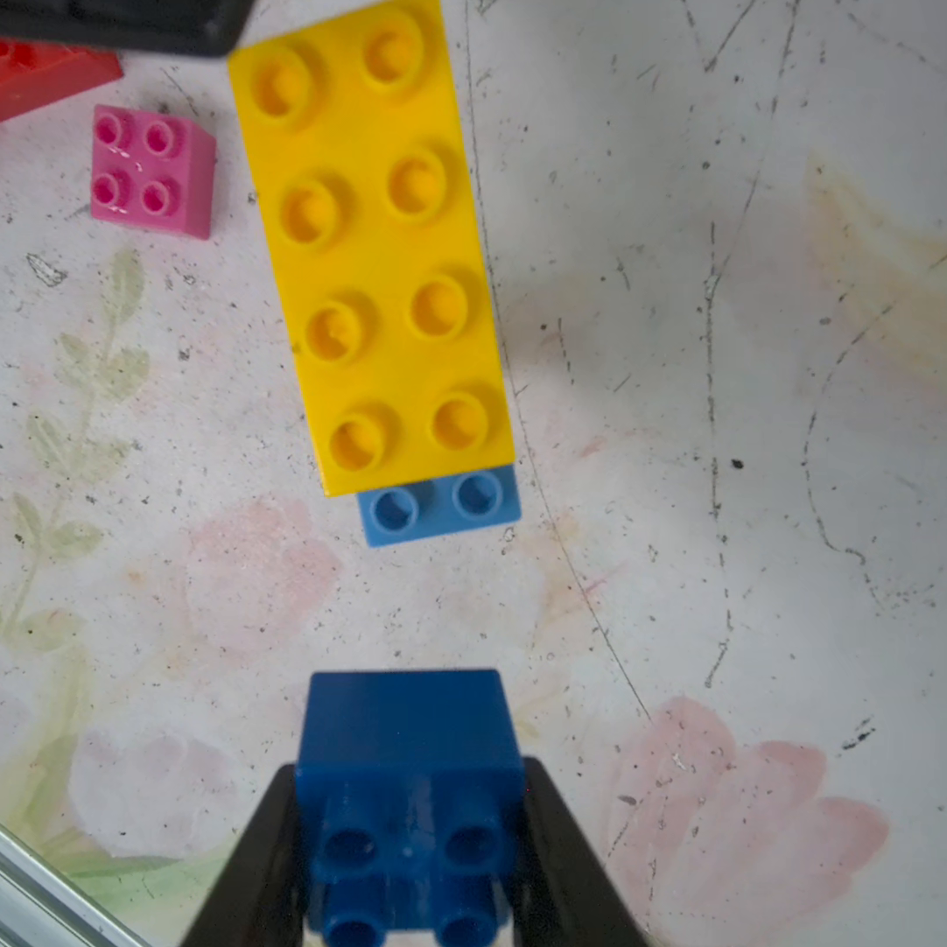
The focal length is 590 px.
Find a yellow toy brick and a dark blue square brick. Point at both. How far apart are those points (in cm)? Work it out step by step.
Yellow toy brick: pixel (340, 91), depth ~ 8.4 cm
Dark blue square brick: pixel (410, 766), depth ~ 8.1 cm
Offset across the image ~ 8.9 cm
Depth offset = 8.4 - 8.1 = 0.3 cm
Straight-line distance = sqrt(offset across the image**2 + depth offset**2) = sqrt(8.9**2 + 0.3**2) = 8.9 cm
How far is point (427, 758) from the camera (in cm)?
8.3
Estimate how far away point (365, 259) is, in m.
0.09
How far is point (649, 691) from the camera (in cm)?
22.1
